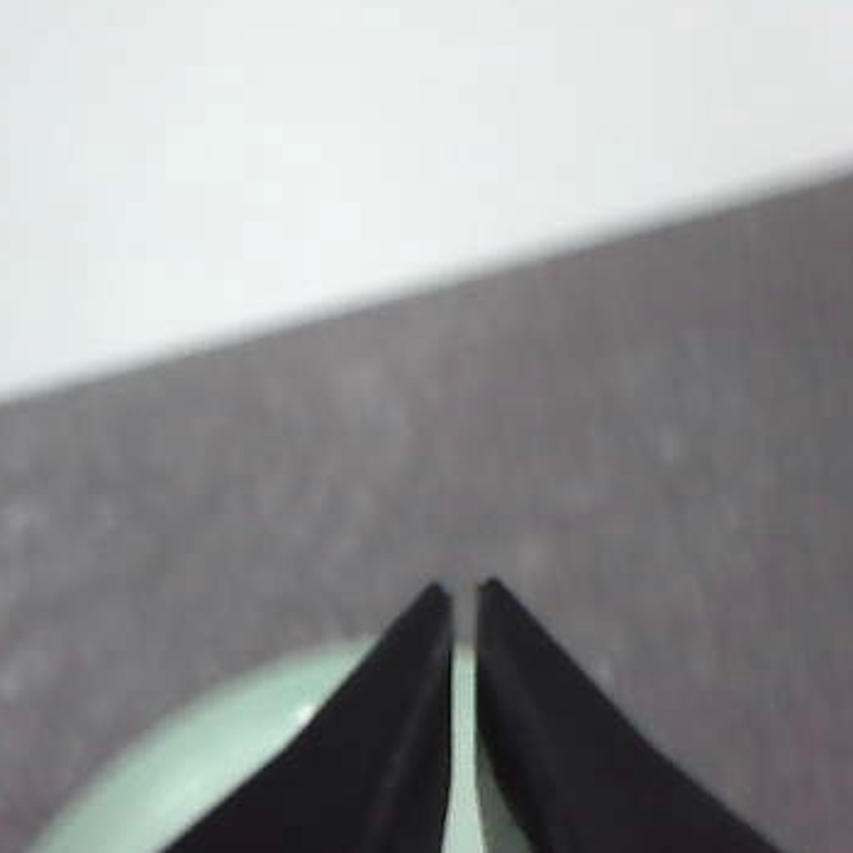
Gripper-to-green plate at (159, 785) alignment offset, please. Answer in cm. Reply in plain English. -> 10.5 cm left and 20.9 cm down.
How much approach distance remains between the fingertips and the green plate at (159, 785)? Answer in cm. Reply in plain English. -> 20.3 cm forward.
